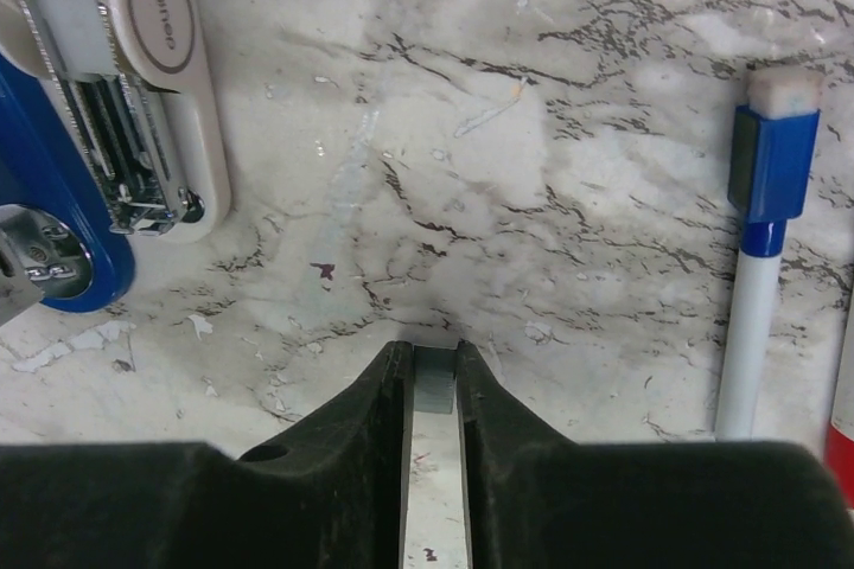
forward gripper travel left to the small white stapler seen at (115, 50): 0.01 m
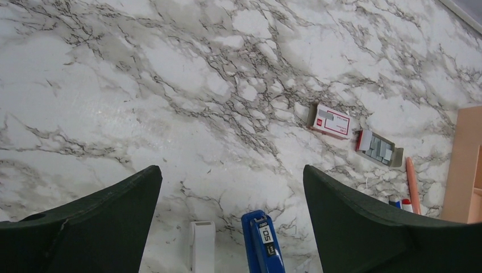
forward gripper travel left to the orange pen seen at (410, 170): 0.15 m
